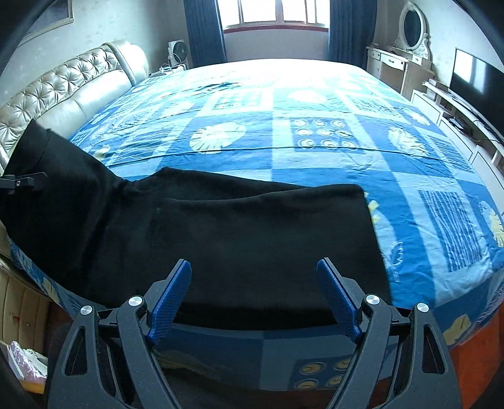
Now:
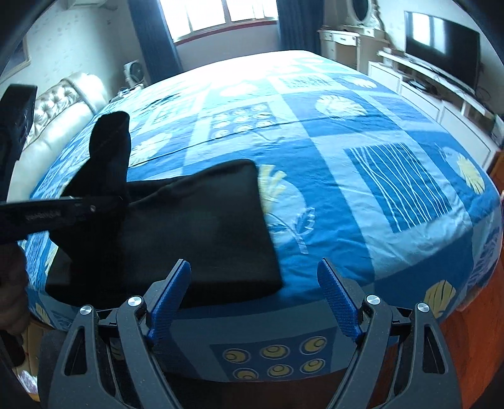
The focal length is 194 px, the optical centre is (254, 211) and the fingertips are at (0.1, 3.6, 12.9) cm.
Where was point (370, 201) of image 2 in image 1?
[436, 243]
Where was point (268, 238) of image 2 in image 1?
[383, 266]
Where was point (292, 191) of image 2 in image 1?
[385, 223]
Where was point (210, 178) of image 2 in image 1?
[333, 198]
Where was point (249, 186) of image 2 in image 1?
[365, 213]
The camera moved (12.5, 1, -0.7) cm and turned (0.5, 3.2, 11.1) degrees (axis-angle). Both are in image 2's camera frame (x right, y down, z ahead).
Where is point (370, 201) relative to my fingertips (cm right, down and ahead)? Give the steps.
In image 1: (436, 243)
Lens distortion: too large to triangulate
Depth by eye ≈ 21.2 cm
Right of the camera ≈ 14.6 cm
Down from the camera ≈ -1.2 cm
From the fingertips = (right, down, depth) − fingertips = (14.6, -1.2, 21.2) − (0.1, 3.6, 12.9) = (14.5, -4.8, 8.3) cm
Would the fingertips close on that exact spot? no
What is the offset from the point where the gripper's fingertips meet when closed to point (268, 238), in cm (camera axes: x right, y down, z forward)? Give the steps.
In image 1: (383, 266)
Lens distortion: too large to triangulate
Depth by eye ≈ 17.9 cm
Right of the camera = (x − centre x) × depth ÷ focal length = (268 − 254) × 17.9 ÷ 194 = 1.3 cm
Down from the camera = (y − centre y) × depth ÷ focal length = (238 − 211) × 17.9 ÷ 194 = 2.5 cm
From the fingertips = (right, down, depth) − fingertips = (1.3, 2.5, 17.9) − (0.1, 3.6, 12.9) = (1.2, -1.1, 5.0) cm
Would the fingertips close on that exact spot? no
